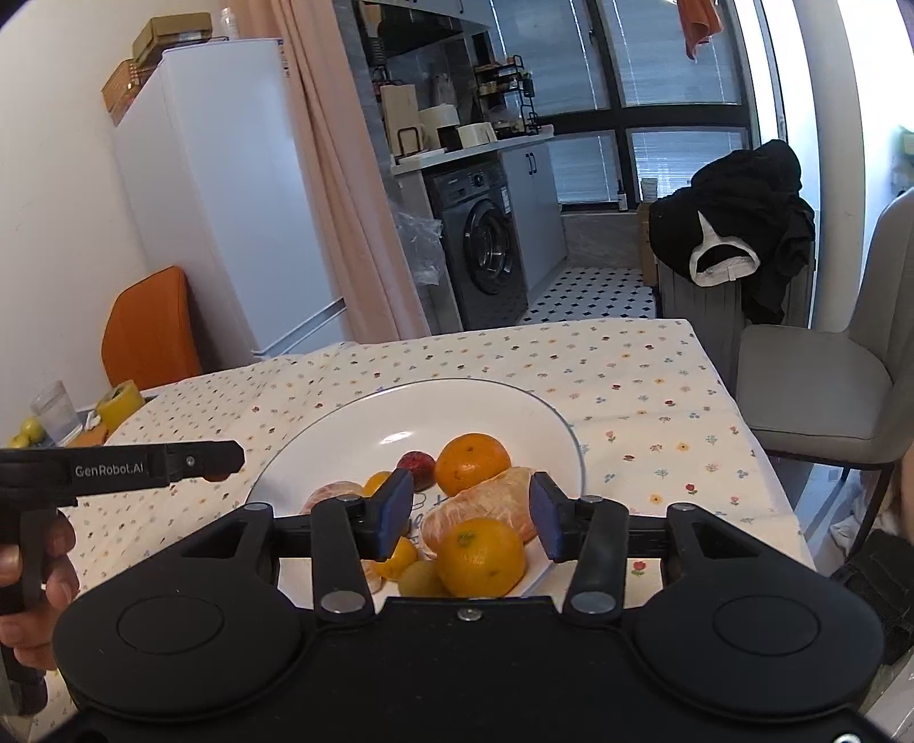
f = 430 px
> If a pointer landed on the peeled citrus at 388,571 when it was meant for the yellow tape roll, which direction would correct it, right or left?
left
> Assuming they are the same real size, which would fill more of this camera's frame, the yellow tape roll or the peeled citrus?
the peeled citrus
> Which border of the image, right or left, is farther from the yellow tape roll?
right
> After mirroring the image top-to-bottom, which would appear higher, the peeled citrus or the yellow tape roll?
the peeled citrus
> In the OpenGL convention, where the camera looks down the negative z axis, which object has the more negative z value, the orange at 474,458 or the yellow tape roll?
the yellow tape roll
